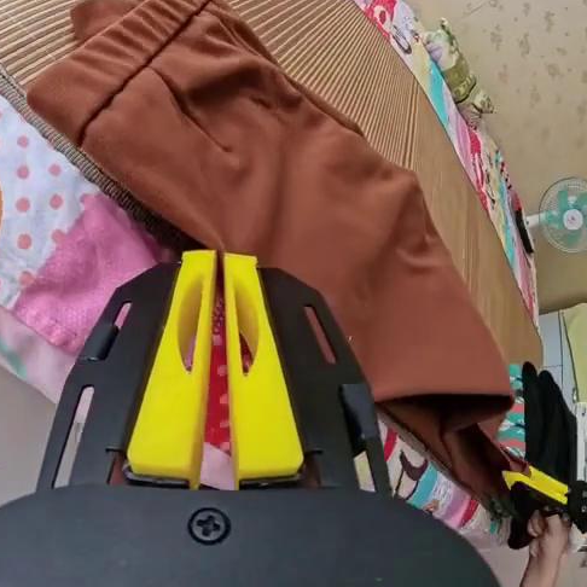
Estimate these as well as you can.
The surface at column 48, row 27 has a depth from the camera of 7.0 in.
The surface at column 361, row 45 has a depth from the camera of 25.7 in.
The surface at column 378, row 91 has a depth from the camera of 25.2 in.
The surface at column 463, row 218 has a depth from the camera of 35.3 in.
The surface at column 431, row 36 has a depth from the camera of 48.2 in.
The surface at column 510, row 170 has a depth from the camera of 71.6 in.
